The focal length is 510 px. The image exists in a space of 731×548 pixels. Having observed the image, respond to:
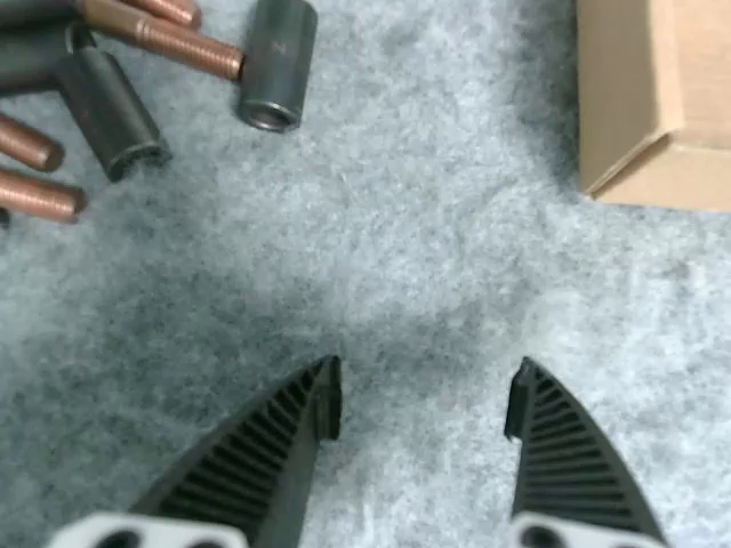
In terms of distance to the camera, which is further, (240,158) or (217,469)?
(240,158)

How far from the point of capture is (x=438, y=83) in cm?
14.9

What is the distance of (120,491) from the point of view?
0.13 meters

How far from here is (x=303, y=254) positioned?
139mm

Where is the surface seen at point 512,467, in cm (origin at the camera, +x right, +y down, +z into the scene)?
(3.4, 4.9, 13.2)

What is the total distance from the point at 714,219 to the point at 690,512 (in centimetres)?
7.9

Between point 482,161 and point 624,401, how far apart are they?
0.244 ft

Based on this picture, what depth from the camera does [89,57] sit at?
0.13 metres

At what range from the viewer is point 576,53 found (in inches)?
6.05

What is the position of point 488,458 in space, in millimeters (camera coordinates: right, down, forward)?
(28, 47, 132)

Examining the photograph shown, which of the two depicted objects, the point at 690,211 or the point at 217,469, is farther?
the point at 690,211

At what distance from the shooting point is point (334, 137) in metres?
0.14

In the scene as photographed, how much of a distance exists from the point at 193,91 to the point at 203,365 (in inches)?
3.01

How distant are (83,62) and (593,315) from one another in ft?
0.49

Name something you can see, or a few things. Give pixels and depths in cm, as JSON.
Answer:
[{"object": "box", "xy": [656, 90], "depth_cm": 10.7}]

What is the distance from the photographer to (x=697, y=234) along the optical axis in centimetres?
14.4

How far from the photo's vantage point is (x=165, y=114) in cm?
14.4
